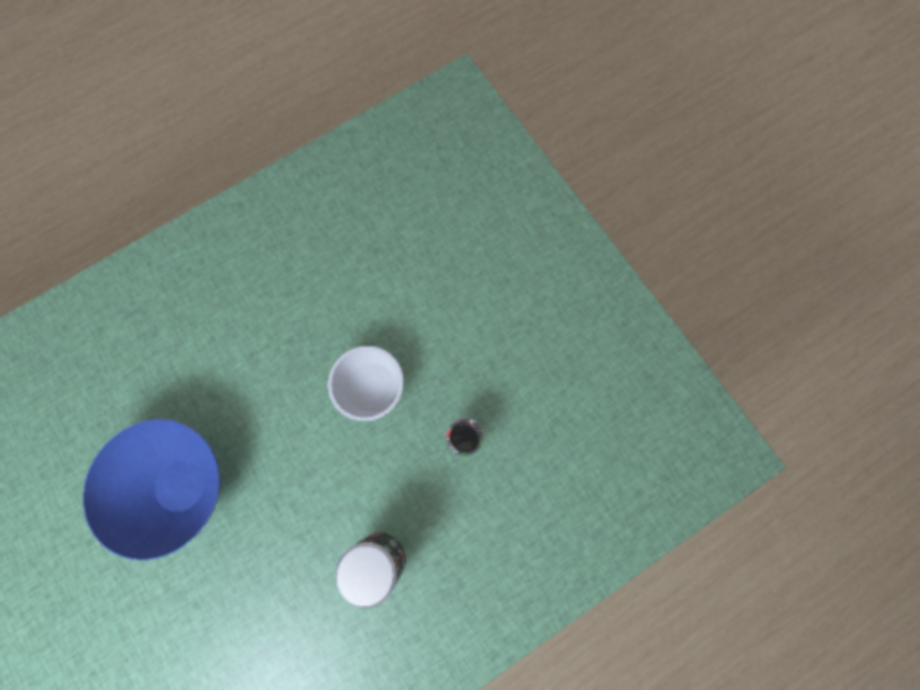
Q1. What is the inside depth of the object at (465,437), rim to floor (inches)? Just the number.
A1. 1.9

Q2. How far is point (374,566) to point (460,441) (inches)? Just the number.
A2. 8.4

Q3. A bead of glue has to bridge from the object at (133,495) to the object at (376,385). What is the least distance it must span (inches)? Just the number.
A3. 6.6

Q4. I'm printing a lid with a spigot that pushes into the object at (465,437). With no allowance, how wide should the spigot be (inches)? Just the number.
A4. 1.7

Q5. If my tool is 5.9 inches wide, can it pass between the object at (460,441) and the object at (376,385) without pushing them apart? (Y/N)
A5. N

